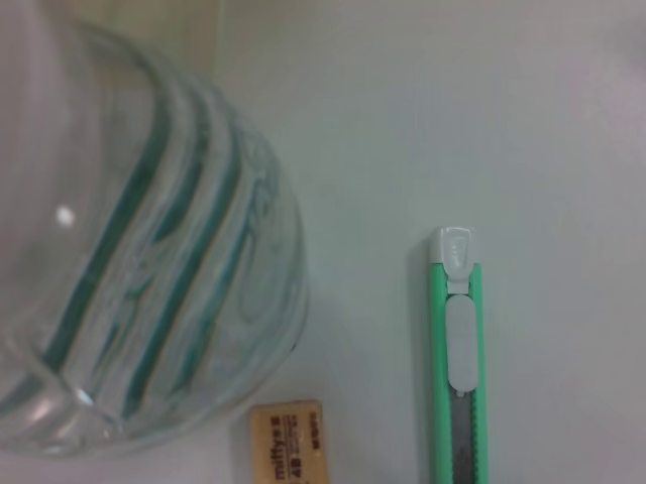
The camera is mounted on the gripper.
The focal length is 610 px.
(1) what is distance of pixel 316,238 to the camera
(in cm) Leave out the unit.
Solution: 20.5
(2) For this image, determine the depth of pixel 151,48. (in cm) Leave out the unit.
Solution: 21.5
(3) What is the distance between the camera and pixel 442,35 in cm? Leave out the unit.
Solution: 21.7
(4) Is pixel 342,338 less than 30 centimetres from the camera? Return a boolean.
Solution: True
(5) If I'm looking through this camera, how far away is pixel 436,116 in cm? Leave out the unit.
Solution: 21.2
(6) Does pixel 382,28 sit beyond the 50 centimetres mark from the camera? Return a boolean.
Solution: False
(7) pixel 437,345 further than 30 centimetres from cam
Return a boolean.
Solution: False
